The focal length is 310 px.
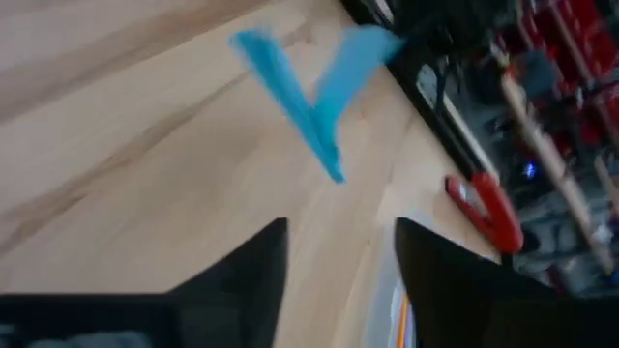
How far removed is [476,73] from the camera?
266.8cm

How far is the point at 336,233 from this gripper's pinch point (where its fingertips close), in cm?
17.1

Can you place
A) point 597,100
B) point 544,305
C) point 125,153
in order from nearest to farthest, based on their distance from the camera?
point 544,305, point 125,153, point 597,100

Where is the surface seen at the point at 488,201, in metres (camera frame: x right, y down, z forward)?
(0.273, 0.039, 0.477)

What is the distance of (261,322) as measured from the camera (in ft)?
0.23

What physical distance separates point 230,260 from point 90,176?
133 mm

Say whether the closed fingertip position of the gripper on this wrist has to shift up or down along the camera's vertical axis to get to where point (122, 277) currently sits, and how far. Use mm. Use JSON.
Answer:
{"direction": "down", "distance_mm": 33}

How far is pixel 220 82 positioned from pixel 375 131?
0.21 meters

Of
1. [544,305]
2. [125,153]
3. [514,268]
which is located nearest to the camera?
[544,305]

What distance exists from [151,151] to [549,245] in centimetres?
369.7

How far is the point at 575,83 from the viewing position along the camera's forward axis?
3153mm

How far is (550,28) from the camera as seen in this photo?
299.5 cm

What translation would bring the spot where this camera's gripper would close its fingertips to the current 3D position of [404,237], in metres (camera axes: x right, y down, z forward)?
(0.018, 0.000, -0.013)

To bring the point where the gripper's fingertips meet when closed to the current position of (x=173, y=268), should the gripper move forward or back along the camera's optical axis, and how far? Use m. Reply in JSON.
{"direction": "forward", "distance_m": 0.066}

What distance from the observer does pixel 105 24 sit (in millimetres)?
199

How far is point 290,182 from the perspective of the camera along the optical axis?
26.2 centimetres

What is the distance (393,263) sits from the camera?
316 millimetres

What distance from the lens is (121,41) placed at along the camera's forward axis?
0.662 feet

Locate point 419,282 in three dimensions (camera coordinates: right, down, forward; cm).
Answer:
(3.0, 3.0, 8.7)

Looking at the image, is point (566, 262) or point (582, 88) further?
point (582, 88)

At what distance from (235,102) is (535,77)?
3.22 meters

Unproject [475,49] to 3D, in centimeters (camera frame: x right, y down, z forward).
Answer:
(22.6, -17.4, 42.8)

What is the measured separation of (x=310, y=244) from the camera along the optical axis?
0.828 ft

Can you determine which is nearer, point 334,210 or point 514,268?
point 334,210

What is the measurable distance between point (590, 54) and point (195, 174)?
4.09 m

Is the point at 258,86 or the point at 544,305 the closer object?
the point at 544,305

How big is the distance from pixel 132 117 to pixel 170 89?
3.7 cm
